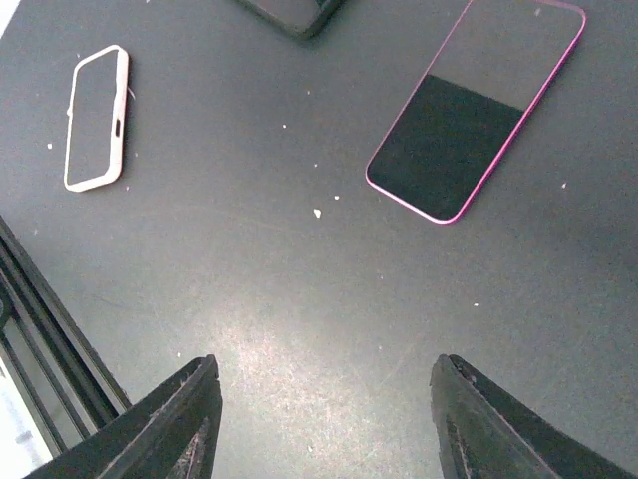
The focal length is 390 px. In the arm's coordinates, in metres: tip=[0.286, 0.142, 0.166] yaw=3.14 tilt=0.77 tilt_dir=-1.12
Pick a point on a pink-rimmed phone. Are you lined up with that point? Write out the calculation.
Pink-rimmed phone: at (503, 50)
Spot straight below the gripper: (426, 347)
Error right in the picture ≈ 0.061 m
Error up in the picture ≈ 0.178 m
Picture right, in the arm's axes = (cos(yaw), sin(yaw)) = (cos(3.14), sin(3.14)) = (-1.000, 0.002)
Picture up, in the arm's axes = (-sin(yaw), cos(yaw)) = (-0.002, -1.000)
Move = error right × picture right + error up × picture up = 0.061 × (-1.000, 0.002) + 0.178 × (-0.002, -1.000) = (-0.061, -0.178) m
Target = tip + move = (0.286, 0.142) + (-0.061, -0.178) = (0.225, -0.036) m
Length of the move = √((-0.061)² + (-0.178)²) = 0.188 m
Lined up (within 0.02 m)? 0.188 ≥ 0.02, so no
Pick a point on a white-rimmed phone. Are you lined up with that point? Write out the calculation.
White-rimmed phone: at (101, 77)
Spot straight below the gripper: (426, 347)
Error right in the picture ≈ -0.317 m
Error up in the picture ≈ 0.272 m
Picture right, in the arm's axes = (cos(yaw), sin(yaw)) = (cos(3.14), sin(3.14)) = (-1.000, 0.002)
Picture up, in the arm's axes = (-sin(yaw), cos(yaw)) = (-0.002, -1.000)
Move = error right × picture right + error up × picture up = -0.317 × (-1.000, 0.002) + 0.272 × (-0.002, -1.000) = (0.316, -0.273) m
Target = tip + move = (0.286, 0.142) + (0.316, -0.273) = (0.602, -0.131) m
Length of the move = √(0.316² + (-0.273)²) = 0.418 m
Lined up (within 0.02 m)? 0.418 ≥ 0.02, so no
